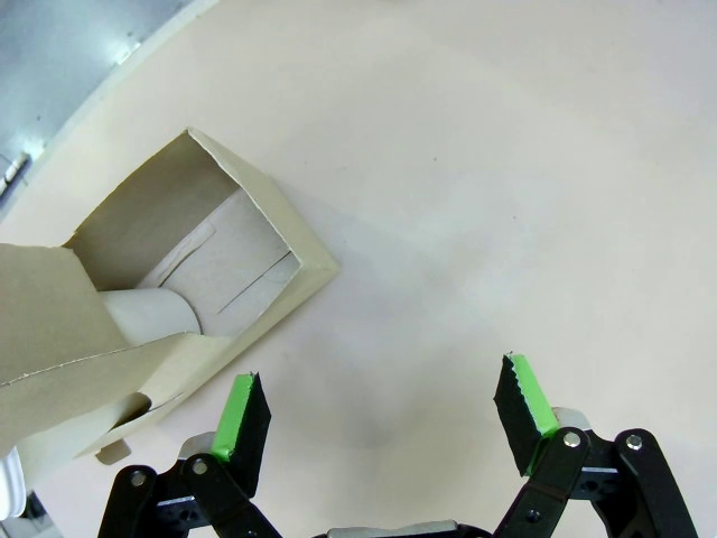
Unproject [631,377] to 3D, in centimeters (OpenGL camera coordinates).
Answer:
(17.3, -6.5, -21.2)

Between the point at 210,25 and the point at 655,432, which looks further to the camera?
the point at 210,25

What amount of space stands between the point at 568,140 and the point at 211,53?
26.4 cm

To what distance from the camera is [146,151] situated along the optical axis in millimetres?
269

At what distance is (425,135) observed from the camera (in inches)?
9.43

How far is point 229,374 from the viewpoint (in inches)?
9.88

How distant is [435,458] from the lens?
0.748 feet

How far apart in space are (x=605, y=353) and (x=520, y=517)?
19.2 centimetres

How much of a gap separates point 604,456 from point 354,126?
0.738 ft

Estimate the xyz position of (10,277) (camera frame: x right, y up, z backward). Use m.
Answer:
(-0.136, -0.001, -0.118)

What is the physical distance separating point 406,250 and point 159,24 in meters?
1.730

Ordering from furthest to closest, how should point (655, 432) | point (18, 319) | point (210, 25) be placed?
point (210, 25) > point (655, 432) > point (18, 319)

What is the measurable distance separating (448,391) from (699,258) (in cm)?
19.8

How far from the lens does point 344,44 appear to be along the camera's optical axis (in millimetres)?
250

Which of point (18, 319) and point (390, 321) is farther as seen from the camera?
point (390, 321)

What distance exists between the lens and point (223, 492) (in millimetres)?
80

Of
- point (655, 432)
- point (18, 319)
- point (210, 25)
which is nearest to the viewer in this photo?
point (18, 319)

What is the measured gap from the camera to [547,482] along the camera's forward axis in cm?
7.4

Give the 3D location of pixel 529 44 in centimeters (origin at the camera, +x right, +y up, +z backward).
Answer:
(11.8, 15.9, -23.2)

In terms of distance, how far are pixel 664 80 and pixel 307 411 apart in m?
0.348

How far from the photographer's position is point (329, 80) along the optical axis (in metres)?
0.251

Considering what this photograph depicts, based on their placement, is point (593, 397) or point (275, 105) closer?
point (593, 397)

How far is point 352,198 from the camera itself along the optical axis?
0.244 meters
